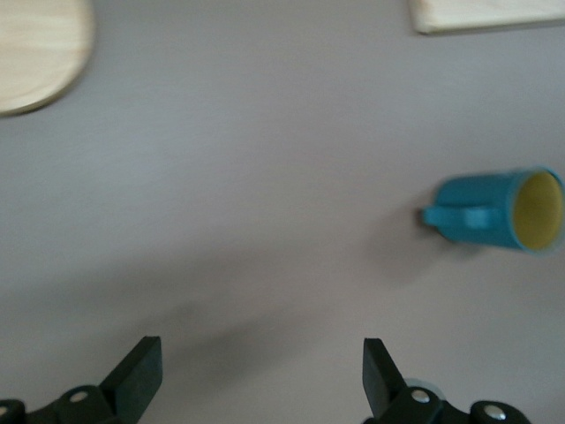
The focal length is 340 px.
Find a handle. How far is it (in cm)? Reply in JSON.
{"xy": [475, 216], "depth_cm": 30.5}
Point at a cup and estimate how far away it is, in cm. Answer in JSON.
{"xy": [510, 209], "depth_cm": 29.4}
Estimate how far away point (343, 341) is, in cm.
34.4
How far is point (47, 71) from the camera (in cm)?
23.9
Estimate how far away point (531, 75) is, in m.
0.427
